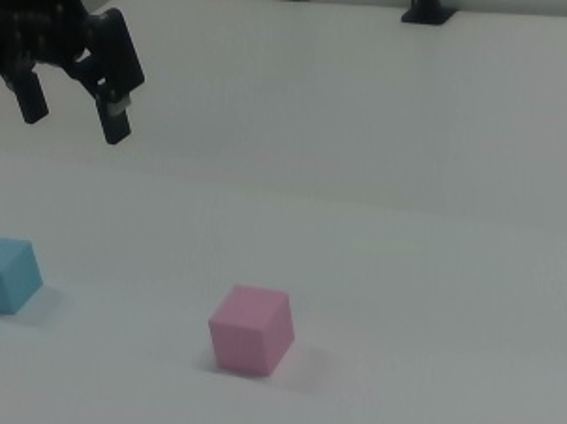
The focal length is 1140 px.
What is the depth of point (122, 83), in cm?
82.1
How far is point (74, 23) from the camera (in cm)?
81.1
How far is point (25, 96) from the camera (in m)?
0.901
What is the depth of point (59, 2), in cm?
80.2
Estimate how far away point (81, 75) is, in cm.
82.8
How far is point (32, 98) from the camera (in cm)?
90.7
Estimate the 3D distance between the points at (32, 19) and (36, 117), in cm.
10.5
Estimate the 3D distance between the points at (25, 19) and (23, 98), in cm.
8.2
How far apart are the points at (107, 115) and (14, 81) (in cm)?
10.0
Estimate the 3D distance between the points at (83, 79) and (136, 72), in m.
0.040
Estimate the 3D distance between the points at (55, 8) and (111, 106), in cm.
8.0
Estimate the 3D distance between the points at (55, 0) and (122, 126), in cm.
10.7
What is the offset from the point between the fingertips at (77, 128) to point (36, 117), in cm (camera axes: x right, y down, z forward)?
-3.7, -1.1, 2.2
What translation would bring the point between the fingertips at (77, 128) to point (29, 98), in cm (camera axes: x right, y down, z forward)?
-4.0, -2.5, 1.1
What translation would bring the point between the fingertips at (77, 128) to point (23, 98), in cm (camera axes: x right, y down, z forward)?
-4.4, -2.4, 0.6
